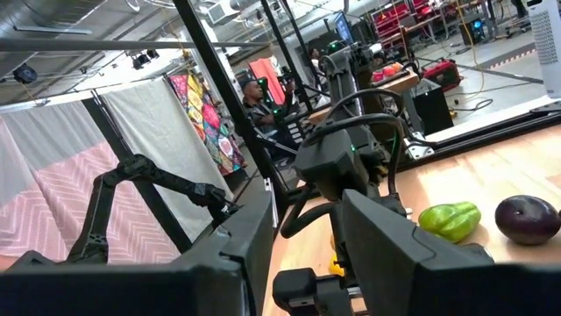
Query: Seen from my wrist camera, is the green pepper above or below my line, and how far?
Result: Around 7.6 inches down, I think.
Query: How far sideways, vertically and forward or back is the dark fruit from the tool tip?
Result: Travel 12.9 inches to the right, 6.1 inches down and 9.3 inches forward.
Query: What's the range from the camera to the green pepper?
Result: Roughly 17.5 inches.
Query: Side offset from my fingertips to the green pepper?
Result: About 10.0 inches to the right, I think.
